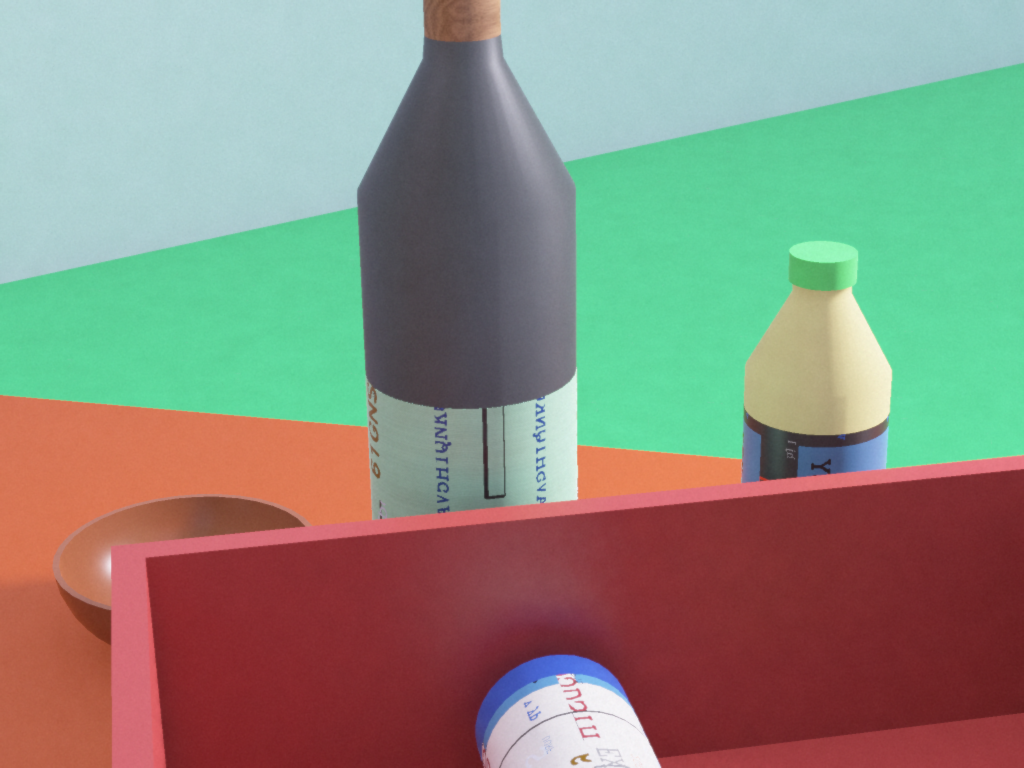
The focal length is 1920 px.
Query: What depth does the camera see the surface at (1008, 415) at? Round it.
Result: I'd estimate 9 ft.
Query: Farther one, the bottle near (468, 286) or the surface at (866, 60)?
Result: The surface at (866, 60) is the more distant one.
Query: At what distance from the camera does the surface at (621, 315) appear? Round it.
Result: About 10 ft.
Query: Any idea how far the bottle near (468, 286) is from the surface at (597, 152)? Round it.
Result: Roughly 11 ft.
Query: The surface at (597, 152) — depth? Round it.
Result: About 13 ft.
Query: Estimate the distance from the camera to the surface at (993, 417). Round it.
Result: 9 ft or so.
